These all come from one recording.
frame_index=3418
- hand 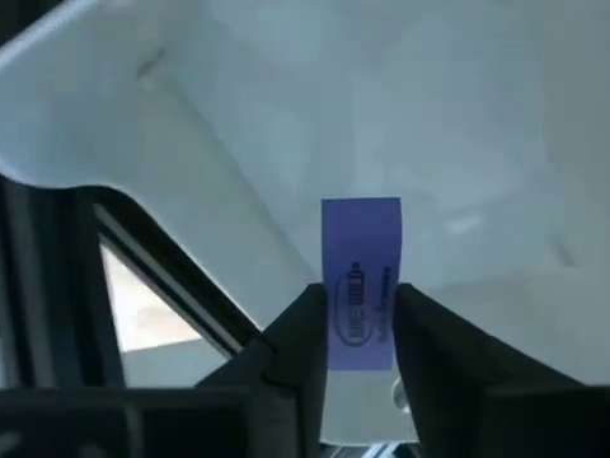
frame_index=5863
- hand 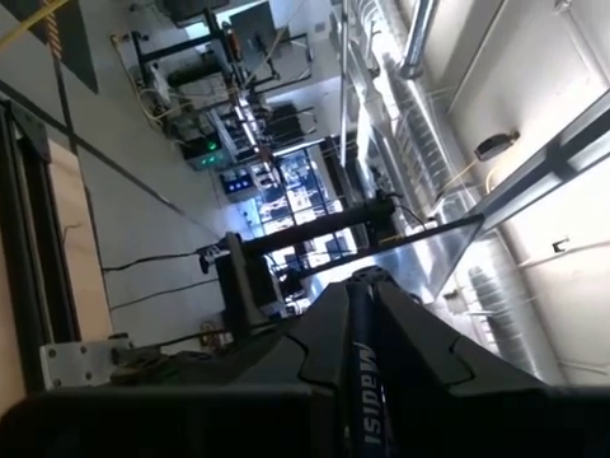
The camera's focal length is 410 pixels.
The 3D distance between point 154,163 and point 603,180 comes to 3537 mm.
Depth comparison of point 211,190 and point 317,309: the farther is point 211,190.
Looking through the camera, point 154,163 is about 3804 mm away.
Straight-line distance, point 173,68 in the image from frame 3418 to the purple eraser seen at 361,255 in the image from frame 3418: 121 mm.
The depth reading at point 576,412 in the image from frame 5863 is 34 mm.
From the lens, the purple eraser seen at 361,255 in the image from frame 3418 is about 97 mm away.
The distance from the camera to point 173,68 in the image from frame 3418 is 169 mm.
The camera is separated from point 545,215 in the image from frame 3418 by 191 mm.
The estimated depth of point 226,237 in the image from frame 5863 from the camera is 1010 mm.
